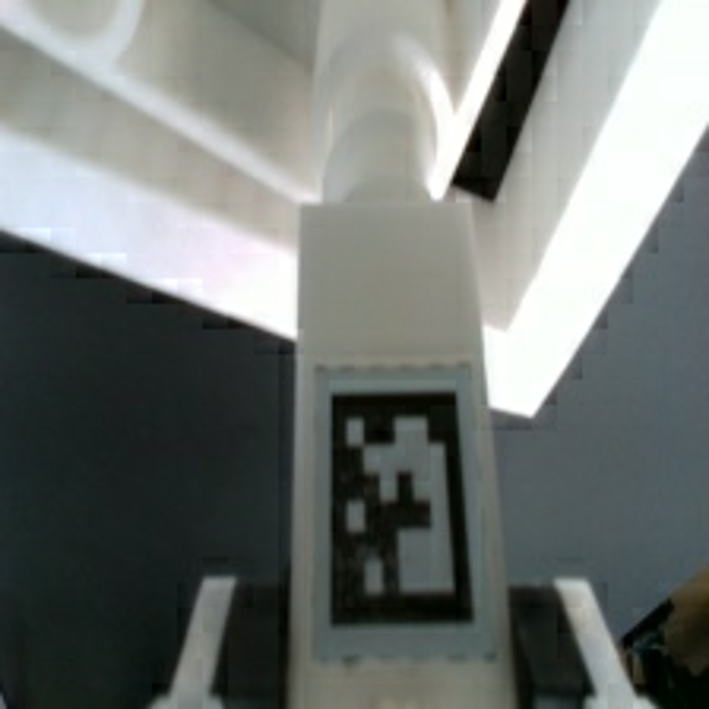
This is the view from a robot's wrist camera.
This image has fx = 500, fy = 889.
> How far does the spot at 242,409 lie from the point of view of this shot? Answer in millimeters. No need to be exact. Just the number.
212
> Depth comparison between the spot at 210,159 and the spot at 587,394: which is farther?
spot at 587,394
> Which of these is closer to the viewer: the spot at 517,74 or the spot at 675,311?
spot at 517,74
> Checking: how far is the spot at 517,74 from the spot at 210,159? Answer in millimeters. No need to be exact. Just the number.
82
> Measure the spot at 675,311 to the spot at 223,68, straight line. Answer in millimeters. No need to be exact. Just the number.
157
